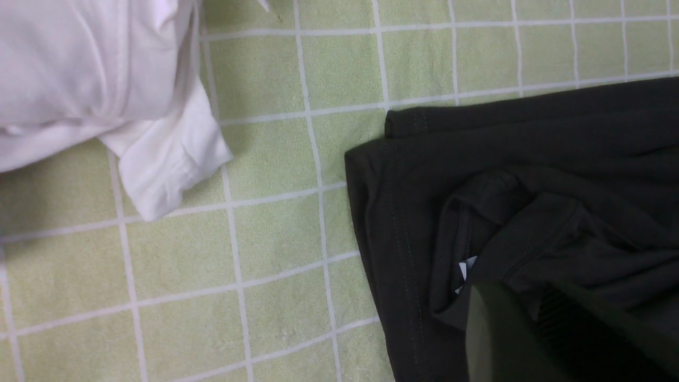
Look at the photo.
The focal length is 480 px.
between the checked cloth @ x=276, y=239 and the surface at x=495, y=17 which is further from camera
surface at x=495, y=17
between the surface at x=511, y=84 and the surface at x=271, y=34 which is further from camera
surface at x=511, y=84
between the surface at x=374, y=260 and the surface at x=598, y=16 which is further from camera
surface at x=598, y=16
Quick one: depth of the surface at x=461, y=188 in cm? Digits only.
26.4
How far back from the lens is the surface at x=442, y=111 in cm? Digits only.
26.9
